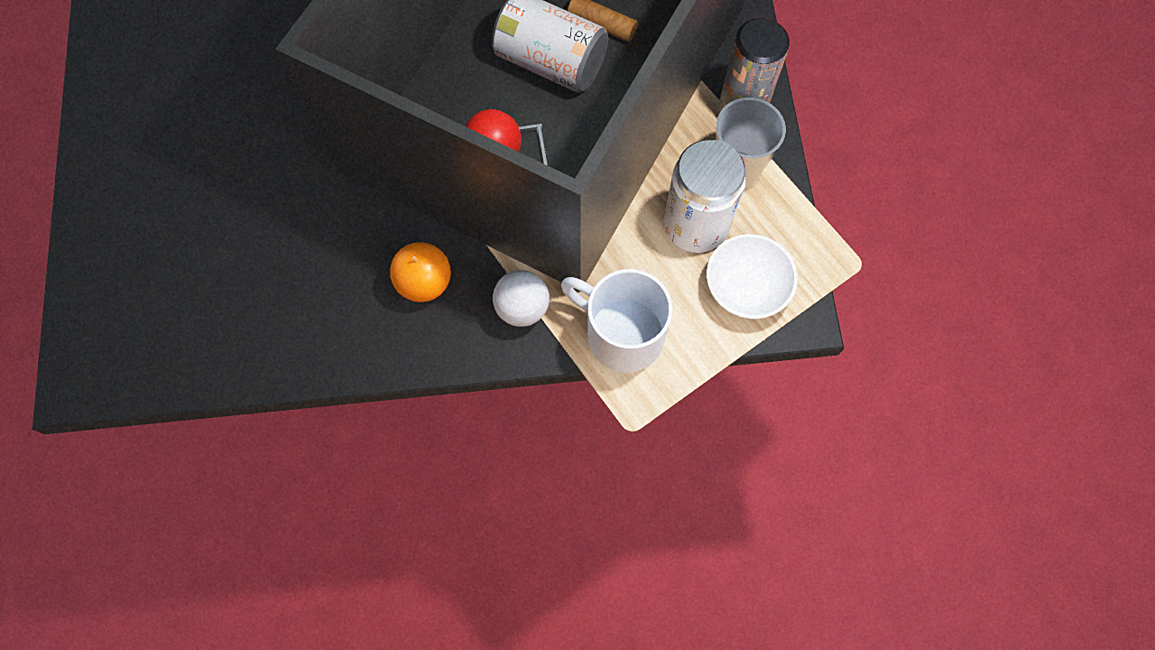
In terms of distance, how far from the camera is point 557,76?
99.8 centimetres

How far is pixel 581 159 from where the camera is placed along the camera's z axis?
101.1 centimetres

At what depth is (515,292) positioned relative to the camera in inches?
35.56

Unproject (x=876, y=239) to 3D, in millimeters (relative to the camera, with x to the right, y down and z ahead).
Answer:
(562, -160, 1737)

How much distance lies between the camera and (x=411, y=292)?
0.92m

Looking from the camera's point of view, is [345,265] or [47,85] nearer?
[345,265]

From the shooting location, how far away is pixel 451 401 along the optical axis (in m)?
1.64

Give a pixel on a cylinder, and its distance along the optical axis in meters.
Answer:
(605, 18), 1.041 meters

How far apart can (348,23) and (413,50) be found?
0.496ft

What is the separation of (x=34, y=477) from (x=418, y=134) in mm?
1199

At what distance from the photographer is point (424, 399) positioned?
64.55 inches

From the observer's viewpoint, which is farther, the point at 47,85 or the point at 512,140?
the point at 47,85

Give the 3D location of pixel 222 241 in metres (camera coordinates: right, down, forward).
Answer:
(-0.379, -0.089, 0.987)

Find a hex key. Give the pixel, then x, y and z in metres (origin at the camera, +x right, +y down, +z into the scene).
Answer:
(540, 139), at (-0.041, -0.203, 1.012)

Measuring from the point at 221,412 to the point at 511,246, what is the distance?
1.104ft

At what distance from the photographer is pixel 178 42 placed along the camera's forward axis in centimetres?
106.8

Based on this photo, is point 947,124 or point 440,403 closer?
point 440,403

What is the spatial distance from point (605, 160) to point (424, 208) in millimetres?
268

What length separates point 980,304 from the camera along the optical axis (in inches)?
66.68
